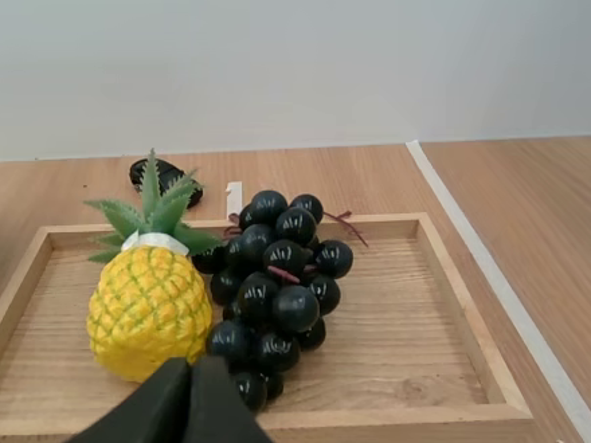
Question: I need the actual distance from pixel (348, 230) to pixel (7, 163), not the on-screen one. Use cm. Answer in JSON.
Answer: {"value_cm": 33.0}

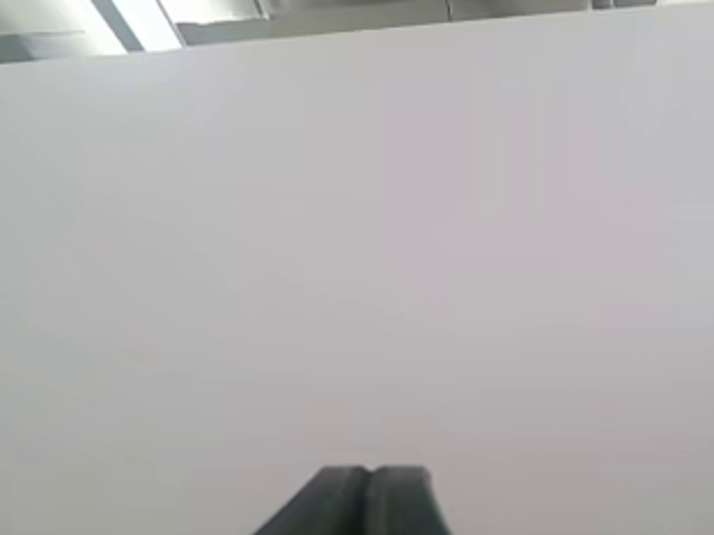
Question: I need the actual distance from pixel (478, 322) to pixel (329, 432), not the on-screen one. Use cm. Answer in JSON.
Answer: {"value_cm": 11.6}

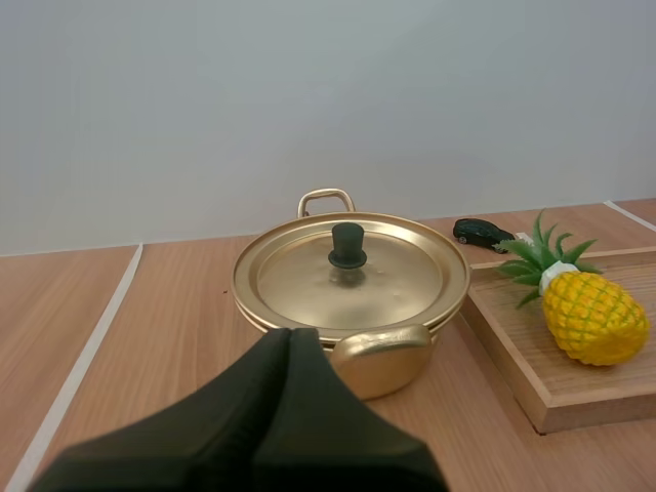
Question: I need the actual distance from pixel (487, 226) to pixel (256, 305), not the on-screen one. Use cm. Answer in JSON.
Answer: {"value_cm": 30.2}

